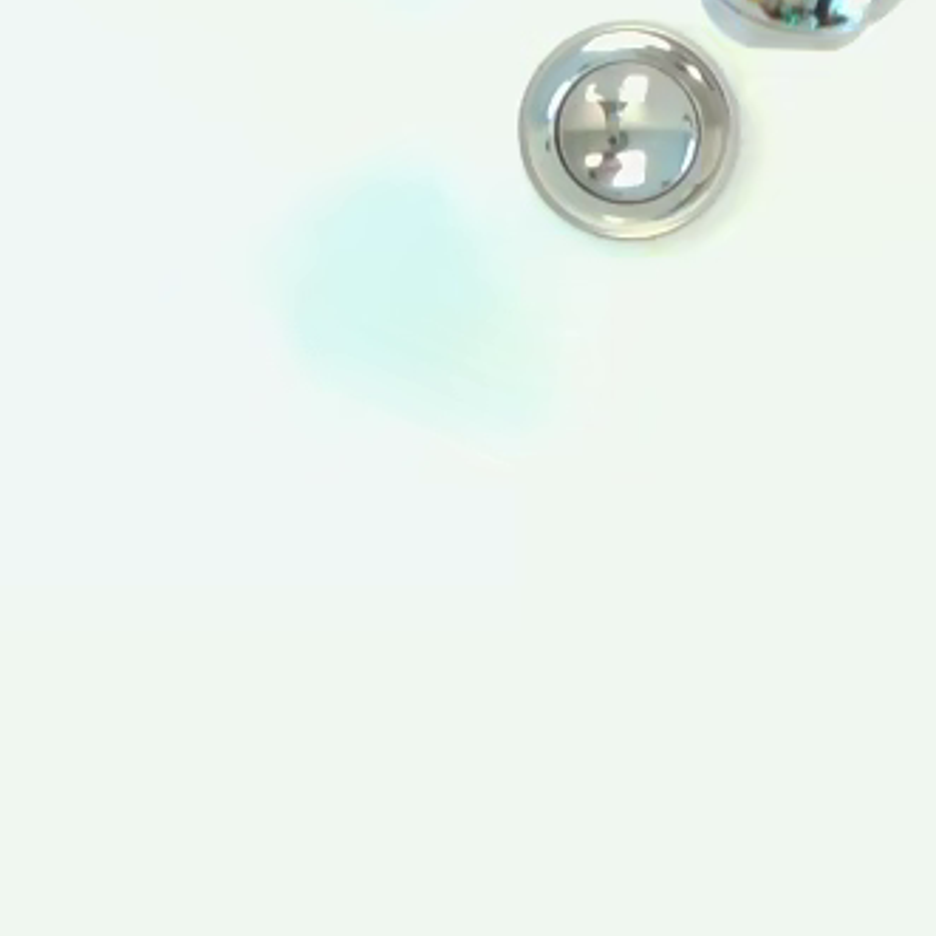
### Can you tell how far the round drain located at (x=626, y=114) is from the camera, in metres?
0.438 metres

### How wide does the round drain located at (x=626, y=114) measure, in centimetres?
5.4 centimetres

